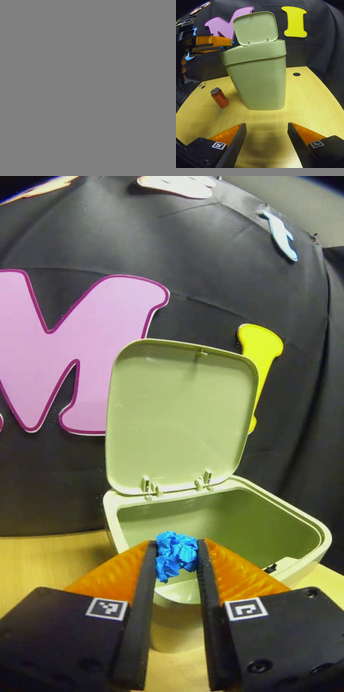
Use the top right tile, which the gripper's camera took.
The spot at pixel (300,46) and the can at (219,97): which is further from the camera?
the spot at pixel (300,46)

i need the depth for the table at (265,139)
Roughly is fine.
23 cm

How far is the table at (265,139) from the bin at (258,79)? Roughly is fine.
23 cm

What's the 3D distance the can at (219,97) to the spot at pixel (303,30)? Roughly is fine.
67 cm

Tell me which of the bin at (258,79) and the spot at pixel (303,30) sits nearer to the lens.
the bin at (258,79)

